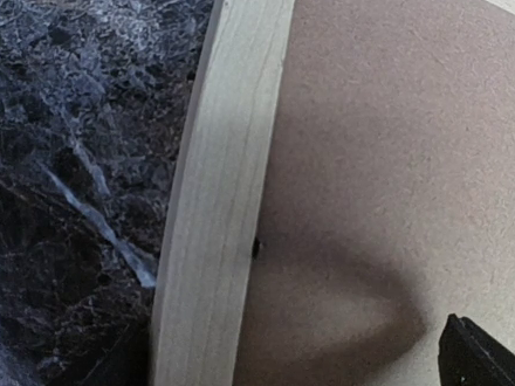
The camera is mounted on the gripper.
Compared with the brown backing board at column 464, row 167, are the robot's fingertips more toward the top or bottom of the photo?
bottom

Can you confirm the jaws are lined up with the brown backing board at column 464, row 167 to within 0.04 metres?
no

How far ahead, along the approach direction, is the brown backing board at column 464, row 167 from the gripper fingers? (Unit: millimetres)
49 millimetres

